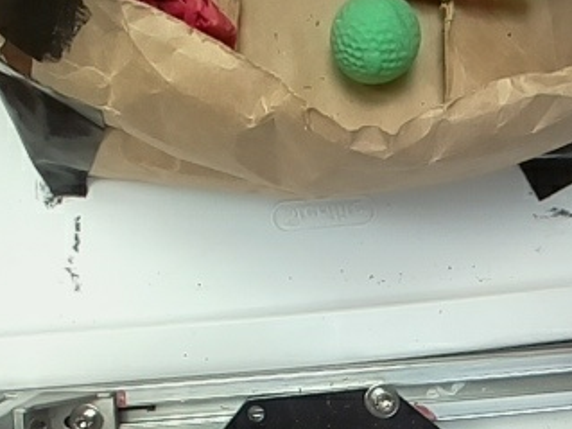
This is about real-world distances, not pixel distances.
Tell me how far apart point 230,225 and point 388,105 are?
0.095m

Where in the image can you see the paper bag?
(260, 126)

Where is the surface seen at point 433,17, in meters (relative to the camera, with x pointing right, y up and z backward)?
(0.072, 0.096, -0.300)

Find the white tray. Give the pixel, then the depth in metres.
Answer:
[312, 219], 0.282 metres

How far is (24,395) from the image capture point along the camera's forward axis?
0.267 metres

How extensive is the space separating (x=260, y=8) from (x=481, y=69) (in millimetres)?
111

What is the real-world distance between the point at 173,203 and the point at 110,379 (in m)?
0.088

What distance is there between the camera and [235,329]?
0.893 feet

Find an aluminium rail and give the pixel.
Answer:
[546, 383]

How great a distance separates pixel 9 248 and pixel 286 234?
0.436 feet

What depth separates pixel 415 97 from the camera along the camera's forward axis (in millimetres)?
294

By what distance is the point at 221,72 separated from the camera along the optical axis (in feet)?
0.572

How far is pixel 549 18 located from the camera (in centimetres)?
29.6

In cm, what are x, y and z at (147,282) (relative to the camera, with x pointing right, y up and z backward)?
(-6.5, -3.1, -27.6)

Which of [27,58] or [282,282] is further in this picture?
[282,282]

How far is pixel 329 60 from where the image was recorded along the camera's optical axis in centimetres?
29.9

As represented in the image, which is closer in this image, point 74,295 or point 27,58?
point 27,58

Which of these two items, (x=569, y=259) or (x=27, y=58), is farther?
(x=569, y=259)

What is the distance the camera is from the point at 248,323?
272mm

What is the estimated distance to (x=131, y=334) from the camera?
272 mm
